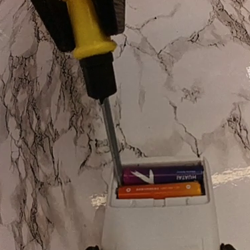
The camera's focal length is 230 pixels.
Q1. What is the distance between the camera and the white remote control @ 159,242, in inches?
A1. 3.3 in

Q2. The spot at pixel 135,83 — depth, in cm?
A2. 20.0 cm

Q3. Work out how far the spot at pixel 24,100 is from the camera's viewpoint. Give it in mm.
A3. 243 mm

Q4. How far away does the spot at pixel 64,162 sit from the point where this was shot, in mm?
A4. 200 mm

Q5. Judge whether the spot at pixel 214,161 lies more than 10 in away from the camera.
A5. no

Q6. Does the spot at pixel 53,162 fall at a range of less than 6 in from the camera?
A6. no

